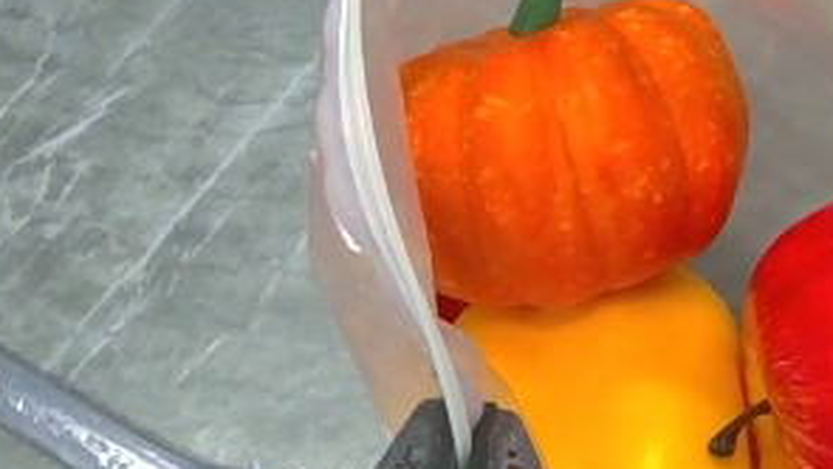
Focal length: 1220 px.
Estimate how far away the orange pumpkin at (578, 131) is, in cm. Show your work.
Physical span ≈ 5.6 cm
Edge pixels: (554, 13), (612, 293)
Span in pixels = √((612 − 554)² + (293 − 13)²) = 286 px
Distance from the camera = focal length × physical span ÷ span in pixels = 1220 × 5.6 ÷ 286 = 23.9 cm
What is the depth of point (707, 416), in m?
0.233
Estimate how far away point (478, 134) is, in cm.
23.2
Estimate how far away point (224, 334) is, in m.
0.367
